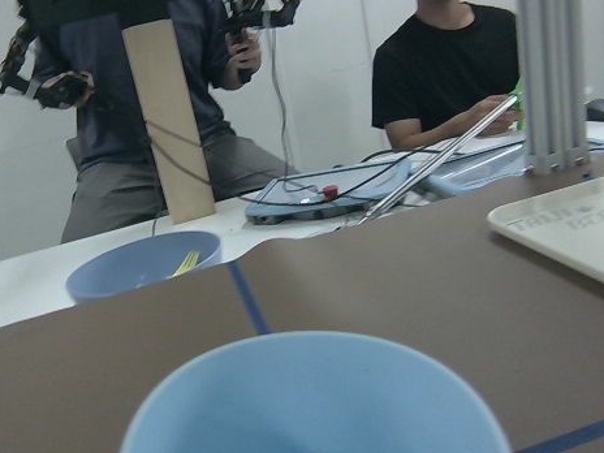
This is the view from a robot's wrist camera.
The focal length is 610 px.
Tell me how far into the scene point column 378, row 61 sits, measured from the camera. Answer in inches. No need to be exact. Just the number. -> 67
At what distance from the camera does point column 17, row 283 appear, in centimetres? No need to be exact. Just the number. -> 108
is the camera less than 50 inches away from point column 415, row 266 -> Yes.
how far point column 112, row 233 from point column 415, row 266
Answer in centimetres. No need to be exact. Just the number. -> 88
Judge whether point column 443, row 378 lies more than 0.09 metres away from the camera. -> Yes.
